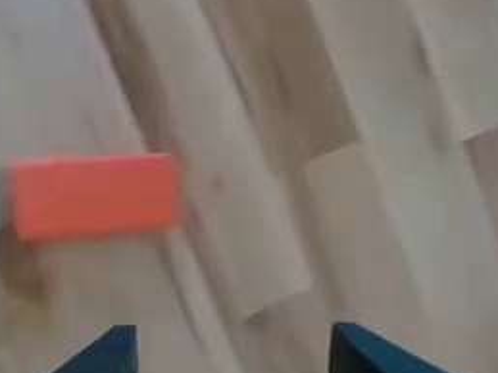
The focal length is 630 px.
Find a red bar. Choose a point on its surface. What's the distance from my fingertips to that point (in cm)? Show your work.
Where the fingertips would meet: pixel (242, 348), depth ≈ 10.9 cm
Red bar: pixel (97, 197), depth ≈ 23.6 cm
Forward = object depth - fingertip depth = 23.6 - 10.9 = 12.7 cm
Right of the fingertips ≈ -4.3 cm
Down from the fingertips ≈ -3.6 cm
Distance = sqrt(forward^2 + right^2 + down^2) = sqrt(12.7^2 + (-4.3)^2 + (-3.6)^2) = 13.9 cm
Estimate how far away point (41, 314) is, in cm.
24.7
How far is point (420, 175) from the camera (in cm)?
27.6
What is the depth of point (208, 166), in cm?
25.9
